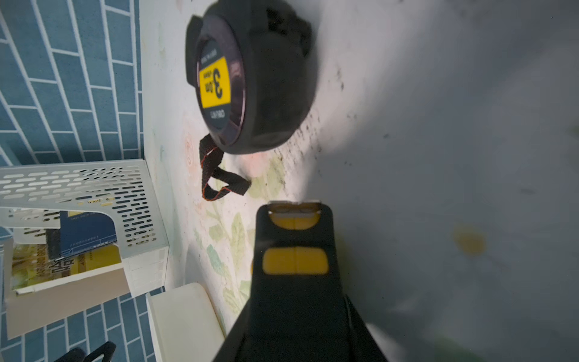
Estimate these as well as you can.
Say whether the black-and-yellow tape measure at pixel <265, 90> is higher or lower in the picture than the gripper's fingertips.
In the picture, the black-and-yellow tape measure at pixel <265, 90> appears higher than the gripper's fingertips.
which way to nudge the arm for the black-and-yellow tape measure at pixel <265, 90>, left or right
Confirmed: left.
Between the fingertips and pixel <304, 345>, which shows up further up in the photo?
In the photo, the fingertips appear further up.
